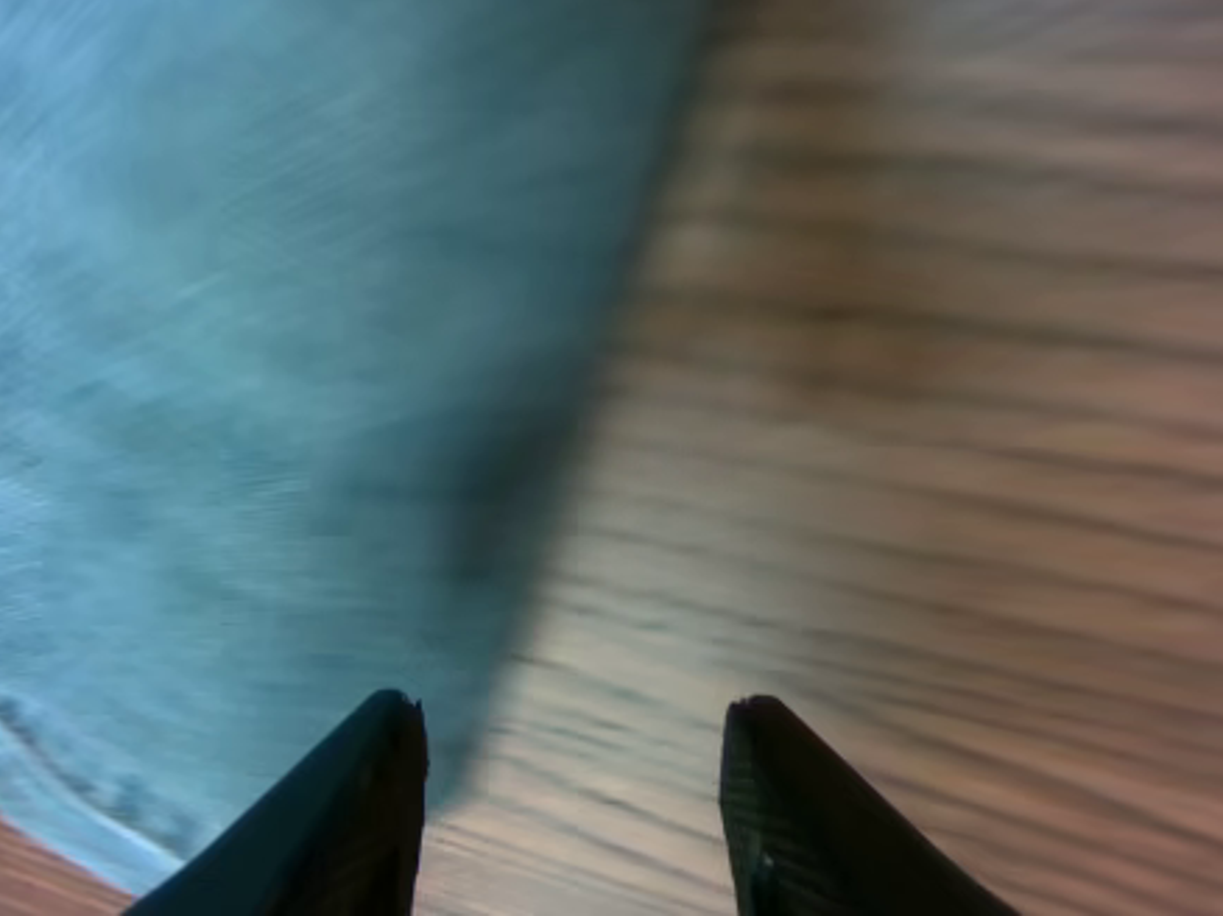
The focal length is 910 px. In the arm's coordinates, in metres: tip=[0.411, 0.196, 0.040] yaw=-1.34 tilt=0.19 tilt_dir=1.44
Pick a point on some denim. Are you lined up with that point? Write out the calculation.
Denim: at (171, 185)
Going straight down, the gripper lands at: (623, 537)
Gap right in the image ≈ -0.067 m
Gap up in the image ≈ 0.050 m
Image right, in the arm's axes = (cos(yaw), sin(yaw)) = (cos(-1.34), sin(-1.34)) = (0.229, -0.973)
Image up, in the arm's axes = (-sin(yaw), cos(yaw)) = (0.973, 0.229)
Move = gap right * image right + gap up * image up = -0.067 * (0.229, -0.973) + 0.050 * (0.973, 0.229) = (0.033, 0.077) m
Target = tip + move = (0.411, 0.196) + (0.033, 0.077) = (0.444, 0.273) m
Length of the move = sqrt(0.033^2 + 0.077^2) = 0.084 m
Lined up (within 0.02 m)? 0.084 >= 0.02, so no
